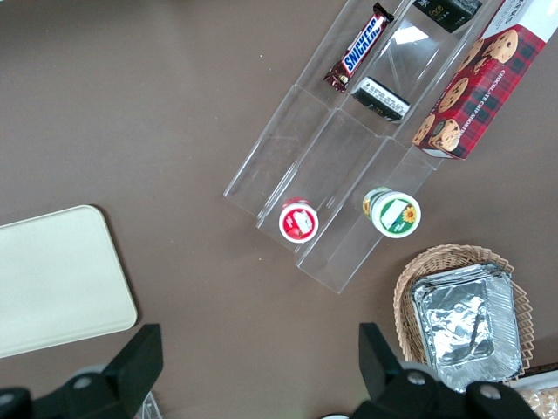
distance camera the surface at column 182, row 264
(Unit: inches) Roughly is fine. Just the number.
25

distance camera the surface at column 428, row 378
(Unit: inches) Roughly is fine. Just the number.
4

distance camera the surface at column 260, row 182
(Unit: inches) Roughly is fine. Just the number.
24

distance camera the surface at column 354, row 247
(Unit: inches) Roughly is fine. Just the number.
22

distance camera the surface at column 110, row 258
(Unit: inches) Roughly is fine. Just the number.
25

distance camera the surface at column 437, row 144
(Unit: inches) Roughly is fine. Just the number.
18

